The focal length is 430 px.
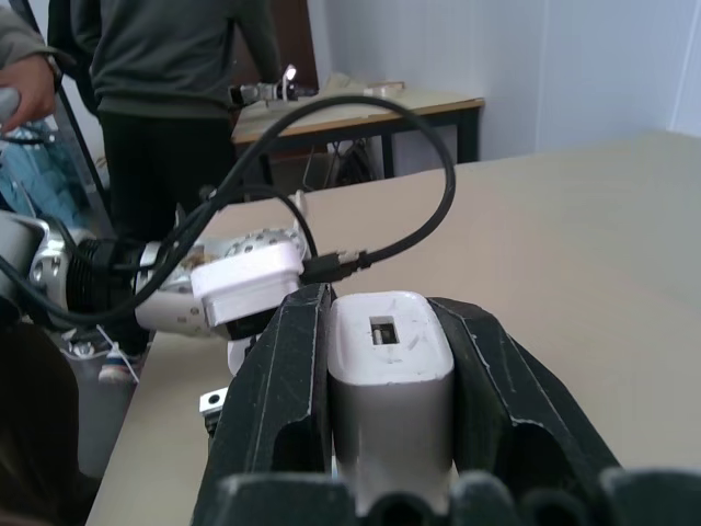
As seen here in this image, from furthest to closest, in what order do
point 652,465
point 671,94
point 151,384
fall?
point 671,94, point 151,384, point 652,465

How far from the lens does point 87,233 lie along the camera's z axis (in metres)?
0.294

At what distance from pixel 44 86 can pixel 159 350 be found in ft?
2.438

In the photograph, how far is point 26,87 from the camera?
2.603 feet

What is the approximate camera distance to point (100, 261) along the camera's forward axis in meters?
0.272

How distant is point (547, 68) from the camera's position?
3.118 feet

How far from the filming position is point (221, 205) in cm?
20.4

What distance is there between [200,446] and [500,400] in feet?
0.821

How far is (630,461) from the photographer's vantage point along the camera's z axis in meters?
0.218

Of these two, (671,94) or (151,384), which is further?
(671,94)

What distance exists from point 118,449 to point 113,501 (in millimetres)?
38

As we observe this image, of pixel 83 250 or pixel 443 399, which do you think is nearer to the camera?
pixel 443 399

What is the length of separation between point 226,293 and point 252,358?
119 millimetres

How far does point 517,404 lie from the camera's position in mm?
60

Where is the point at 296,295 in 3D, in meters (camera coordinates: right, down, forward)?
(-0.010, 0.007, 0.088)

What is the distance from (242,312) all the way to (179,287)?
11.5cm

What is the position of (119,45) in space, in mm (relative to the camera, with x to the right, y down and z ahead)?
(-533, -515, 1012)

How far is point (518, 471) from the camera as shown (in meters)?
0.062

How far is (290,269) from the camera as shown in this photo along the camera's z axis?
7.38 inches

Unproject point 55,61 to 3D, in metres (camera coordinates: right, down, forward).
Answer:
(-0.583, -0.404, 0.859)

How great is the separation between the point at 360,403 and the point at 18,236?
0.933 feet

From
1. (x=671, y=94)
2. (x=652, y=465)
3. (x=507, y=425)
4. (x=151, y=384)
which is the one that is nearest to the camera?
(x=507, y=425)

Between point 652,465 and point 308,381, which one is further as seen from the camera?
point 652,465
